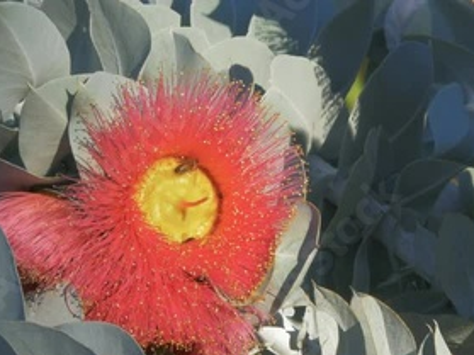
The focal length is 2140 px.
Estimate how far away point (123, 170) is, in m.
0.62
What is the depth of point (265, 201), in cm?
64.7
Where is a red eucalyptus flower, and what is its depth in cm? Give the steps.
Position in the image: (169, 218)
Edge pixels: (84, 303), (270, 116)
Span in pixels = sqrt((270 - 84)^2 + (303 - 116)^2) = 264 px
True span ≈ 7.8 cm
Distance = focal length * true span / span in pixels = 2140 * 7.8 / 264 = 63.2 cm
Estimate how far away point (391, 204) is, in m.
0.75
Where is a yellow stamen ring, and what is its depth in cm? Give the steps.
Position in the image: (179, 199)
Edge pixels: (150, 167), (208, 233)
Span in pixels = sqrt((208 - 150)^2 + (233 - 167)^2) = 88 px
True span ≈ 2.6 cm
Distance = focal length * true span / span in pixels = 2140 * 2.6 / 88 = 63.2 cm
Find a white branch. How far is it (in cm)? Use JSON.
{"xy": [411, 255], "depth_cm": 74.0}
